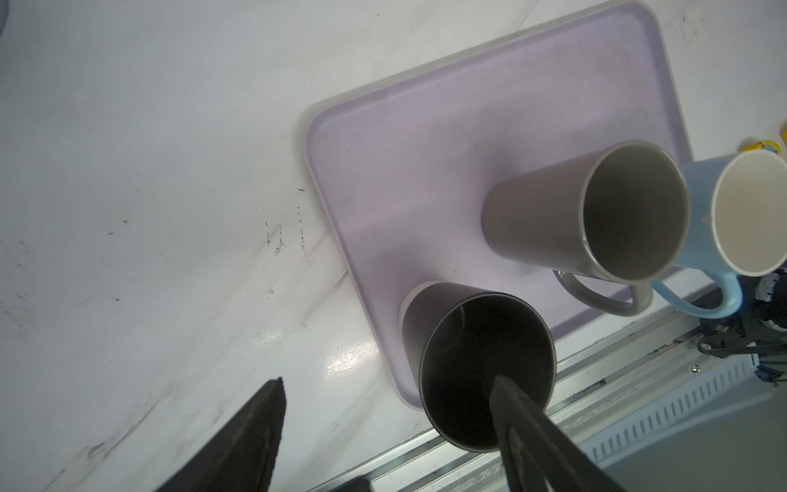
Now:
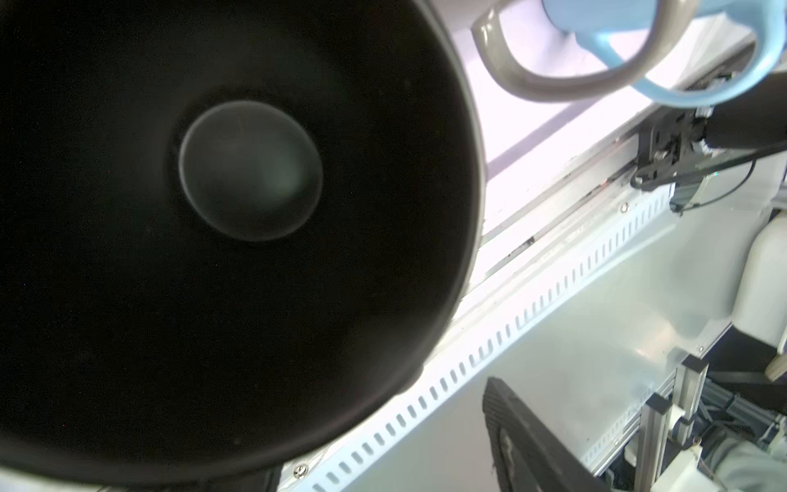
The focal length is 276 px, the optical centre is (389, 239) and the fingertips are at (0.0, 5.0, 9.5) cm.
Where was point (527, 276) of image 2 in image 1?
[602, 413]
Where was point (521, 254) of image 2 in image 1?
[594, 392]
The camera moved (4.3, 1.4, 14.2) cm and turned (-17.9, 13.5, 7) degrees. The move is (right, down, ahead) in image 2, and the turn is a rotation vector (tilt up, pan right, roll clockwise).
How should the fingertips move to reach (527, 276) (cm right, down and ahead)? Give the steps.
Same point in image 1: (602, 413)
Lens distortion: small
Corrected for the turn = (602, 413) rotated by (17.9, -13.5, -7) degrees = (507, 279)
Shift in x = 507 - 527 = -20 px
Pixels from centre = 507 - 389 = 118 px
Depth = (focal length * move right - pixels from centre * move ahead) / shift = (276 * 4.3 - 118 * 14.2) / (-20) = (1186.8 - 1675.6) / (-20) = -488.8 / (-20) = 24.4 cm
Right of the camera ~ 12.2 cm
Down from the camera ~ 3.0 cm
From the fingertips = (right, down, depth) - fingertips = (12.2, 3.0, 24.4) - (0.0, 5.0, 9.5) = (12.2, -2.0, 14.9) cm
Would closing now pinch that exact spot? no
